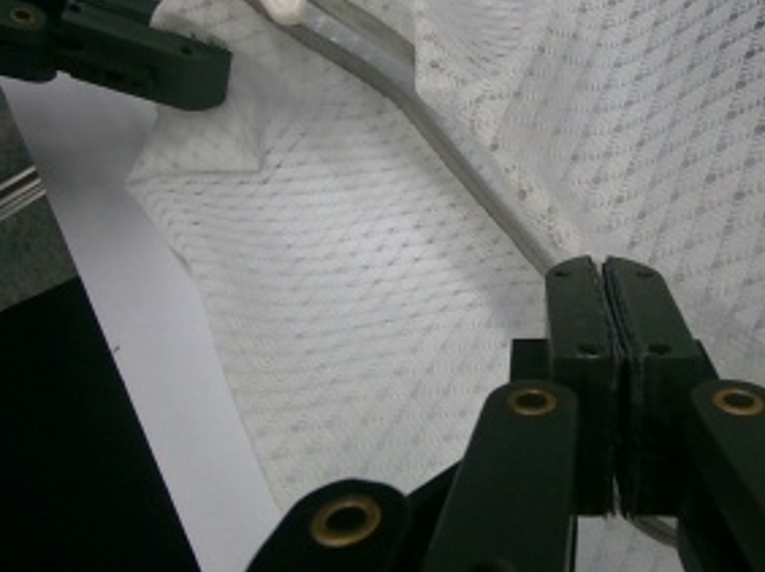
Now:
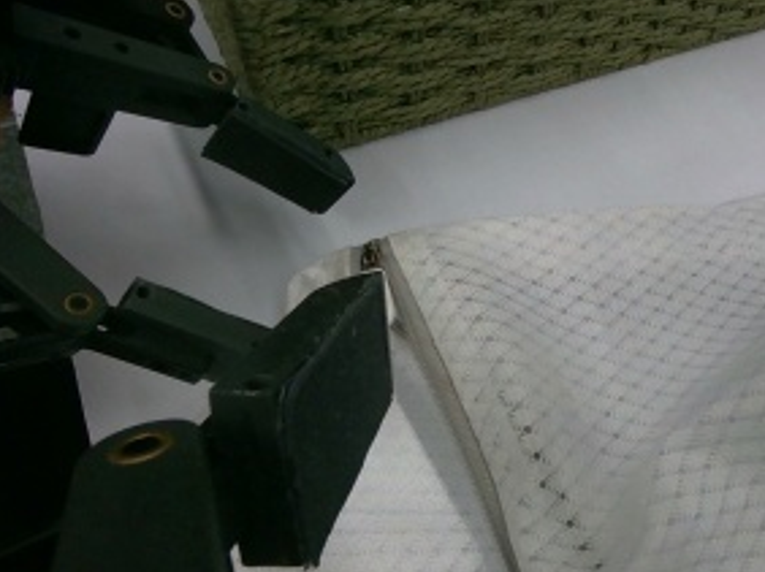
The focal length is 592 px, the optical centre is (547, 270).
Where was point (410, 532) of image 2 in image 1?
[324, 244]
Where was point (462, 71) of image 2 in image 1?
out of view
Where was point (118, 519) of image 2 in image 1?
on the gripper
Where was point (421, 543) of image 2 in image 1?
[334, 250]
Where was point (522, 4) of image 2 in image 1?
out of view
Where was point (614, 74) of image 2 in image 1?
out of view
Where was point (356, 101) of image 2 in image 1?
out of view
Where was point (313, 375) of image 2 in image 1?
on the gripper
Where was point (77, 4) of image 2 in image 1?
out of view
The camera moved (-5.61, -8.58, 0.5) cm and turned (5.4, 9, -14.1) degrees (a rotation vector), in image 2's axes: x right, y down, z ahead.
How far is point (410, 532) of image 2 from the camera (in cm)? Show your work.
Same point in image 1: (324, 244)
Lens distortion: small
Corrected for the turn = (324, 244) rotated by (-5.4, -9, 14.1) degrees = (220, 230)
Shift in y = 230 − 532 = -302 px
Pixels from centre = 230 − 270 = -40 px
Depth = (focal length × move down − pixels from centre × move ahead) / shift = (592 × (-8.58) − (-40) × 0.5) / (-302) = (-5079.36 − (-20)) / (-302) = -5059.36 / (-302) = 16.8 cm
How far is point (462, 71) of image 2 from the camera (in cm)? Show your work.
Same point in image 1: out of view, so can't triangulate
Depth ≈ 24.2 cm
